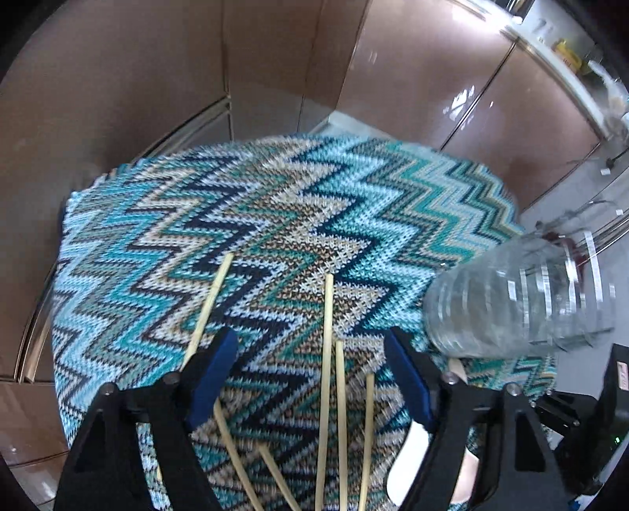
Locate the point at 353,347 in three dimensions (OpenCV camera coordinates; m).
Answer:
(0.030, 0.060, 0.165)

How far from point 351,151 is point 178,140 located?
0.255 m

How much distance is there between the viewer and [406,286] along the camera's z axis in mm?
189

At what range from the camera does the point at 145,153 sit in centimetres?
24.1

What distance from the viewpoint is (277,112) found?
19.63 inches

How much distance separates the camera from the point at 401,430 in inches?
5.76

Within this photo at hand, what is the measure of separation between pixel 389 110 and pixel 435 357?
2.909 feet

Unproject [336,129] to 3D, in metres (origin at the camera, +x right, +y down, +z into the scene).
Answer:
(0.108, -0.575, 0.913)

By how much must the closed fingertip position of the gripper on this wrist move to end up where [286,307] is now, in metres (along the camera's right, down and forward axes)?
(-0.017, -0.004, 0.037)

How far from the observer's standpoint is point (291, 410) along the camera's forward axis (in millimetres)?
143

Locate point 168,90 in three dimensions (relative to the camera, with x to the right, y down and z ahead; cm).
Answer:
(-18.3, -22.4, 20.9)

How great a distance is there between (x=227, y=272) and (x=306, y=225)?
7.2 cm

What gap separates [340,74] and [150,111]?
720mm

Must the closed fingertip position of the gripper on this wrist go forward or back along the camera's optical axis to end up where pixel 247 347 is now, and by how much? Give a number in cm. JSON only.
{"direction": "forward", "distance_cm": 2.3}

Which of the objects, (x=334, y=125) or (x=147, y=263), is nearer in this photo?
(x=147, y=263)

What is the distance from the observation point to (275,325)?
6.39 inches

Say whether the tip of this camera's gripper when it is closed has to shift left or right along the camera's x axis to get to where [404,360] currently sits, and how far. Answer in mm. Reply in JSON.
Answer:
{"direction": "right", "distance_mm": 39}

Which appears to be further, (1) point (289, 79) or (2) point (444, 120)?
(2) point (444, 120)

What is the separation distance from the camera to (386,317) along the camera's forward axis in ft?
0.580

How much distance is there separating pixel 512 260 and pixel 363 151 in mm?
180

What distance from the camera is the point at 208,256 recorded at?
170 millimetres

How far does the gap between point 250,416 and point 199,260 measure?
11.9 cm

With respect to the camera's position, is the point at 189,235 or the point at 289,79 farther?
the point at 289,79

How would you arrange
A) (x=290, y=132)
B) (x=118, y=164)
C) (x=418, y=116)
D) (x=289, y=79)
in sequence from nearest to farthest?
1. (x=118, y=164)
2. (x=289, y=79)
3. (x=290, y=132)
4. (x=418, y=116)

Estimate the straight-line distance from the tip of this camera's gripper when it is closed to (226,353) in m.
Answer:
0.050

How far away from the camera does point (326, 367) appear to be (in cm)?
15.5

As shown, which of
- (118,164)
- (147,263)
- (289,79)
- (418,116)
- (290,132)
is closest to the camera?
(147,263)
